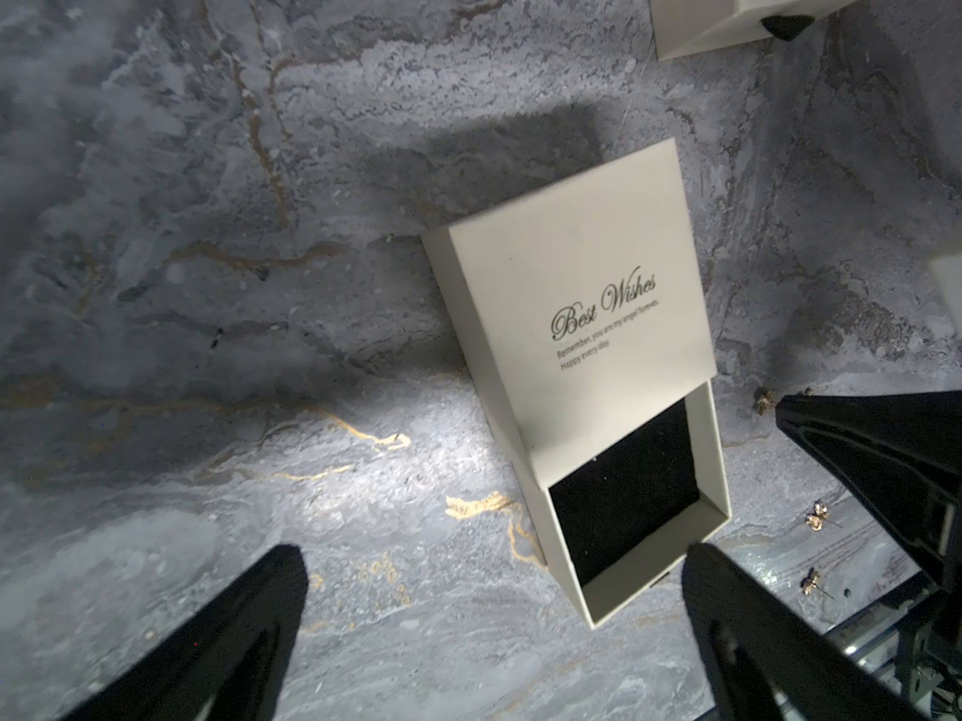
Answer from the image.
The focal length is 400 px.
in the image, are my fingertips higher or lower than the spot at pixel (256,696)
higher
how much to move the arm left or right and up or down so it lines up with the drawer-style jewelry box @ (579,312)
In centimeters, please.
2 to the right; 4 up
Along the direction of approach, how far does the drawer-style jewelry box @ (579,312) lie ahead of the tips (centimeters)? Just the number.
5
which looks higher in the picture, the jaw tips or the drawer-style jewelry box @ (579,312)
the drawer-style jewelry box @ (579,312)
